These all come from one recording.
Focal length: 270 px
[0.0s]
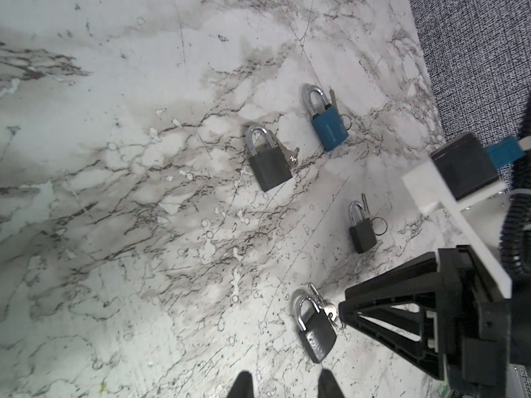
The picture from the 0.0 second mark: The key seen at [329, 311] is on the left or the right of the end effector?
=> right
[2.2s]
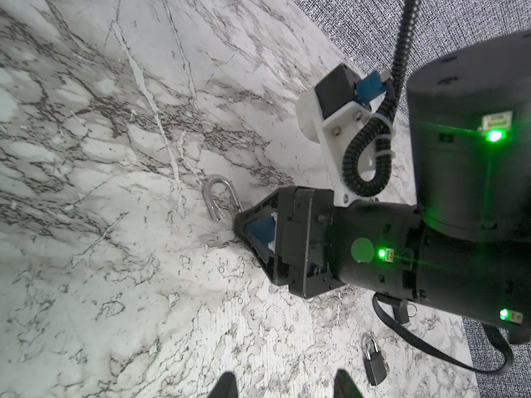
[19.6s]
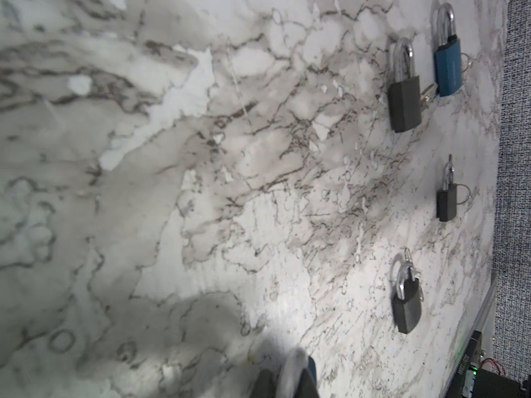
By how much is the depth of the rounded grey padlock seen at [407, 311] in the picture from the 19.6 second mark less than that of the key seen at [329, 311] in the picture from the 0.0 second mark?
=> 5.3 cm
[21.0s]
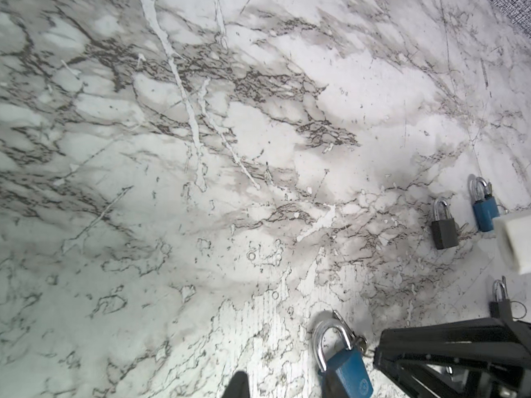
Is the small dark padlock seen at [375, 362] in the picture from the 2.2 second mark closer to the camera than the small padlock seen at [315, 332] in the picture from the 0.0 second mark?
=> no
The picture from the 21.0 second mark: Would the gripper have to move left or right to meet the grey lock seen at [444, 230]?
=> right
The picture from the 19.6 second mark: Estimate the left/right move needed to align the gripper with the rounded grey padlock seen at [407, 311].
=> right by 9.4 cm
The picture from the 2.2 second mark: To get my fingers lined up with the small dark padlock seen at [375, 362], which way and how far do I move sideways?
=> right by 11.7 cm
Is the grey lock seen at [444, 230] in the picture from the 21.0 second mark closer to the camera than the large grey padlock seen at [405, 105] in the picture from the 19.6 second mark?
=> no
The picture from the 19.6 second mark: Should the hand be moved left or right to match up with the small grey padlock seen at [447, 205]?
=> right
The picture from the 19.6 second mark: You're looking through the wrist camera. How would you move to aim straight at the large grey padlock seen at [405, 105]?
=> right by 8.0 cm, up by 7.6 cm
